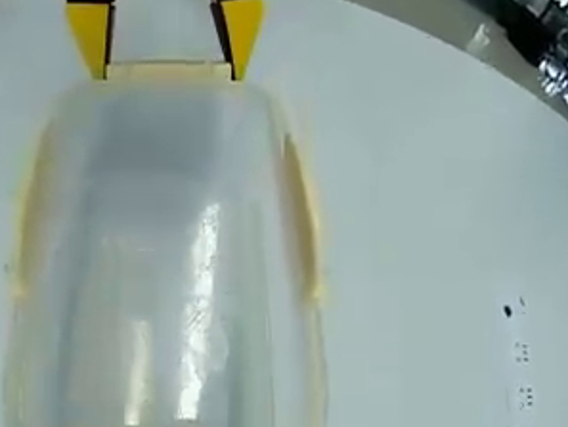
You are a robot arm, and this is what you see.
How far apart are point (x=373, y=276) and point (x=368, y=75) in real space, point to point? Approximately 273mm
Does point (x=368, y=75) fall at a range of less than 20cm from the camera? No
